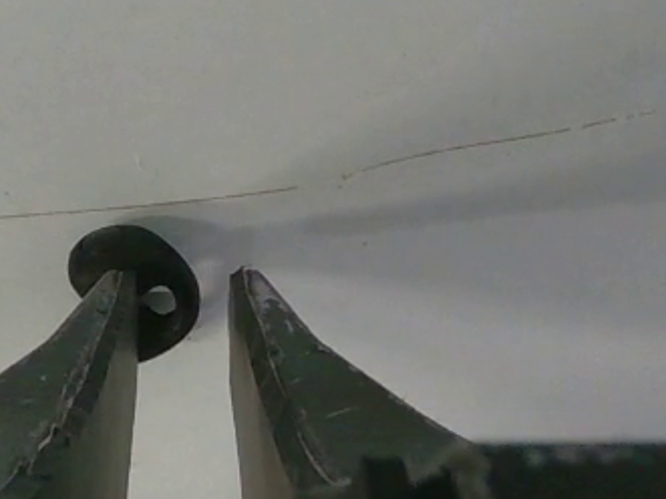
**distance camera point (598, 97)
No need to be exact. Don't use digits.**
Fifteen centimetres

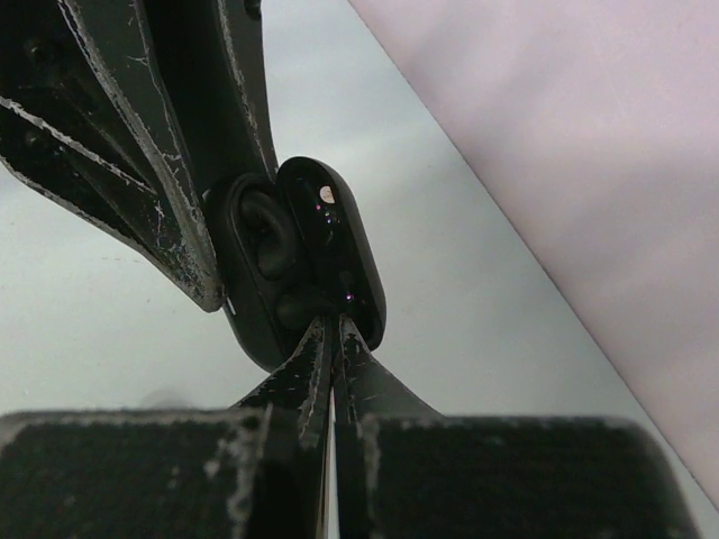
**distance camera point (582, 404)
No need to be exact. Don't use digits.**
Fifty-four centimetres

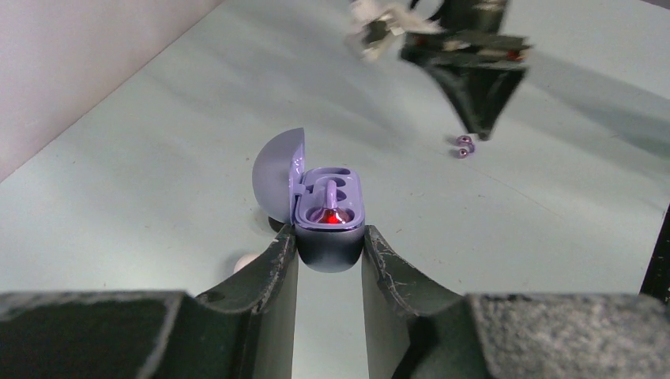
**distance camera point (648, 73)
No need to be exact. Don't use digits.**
Forty-eight centimetres

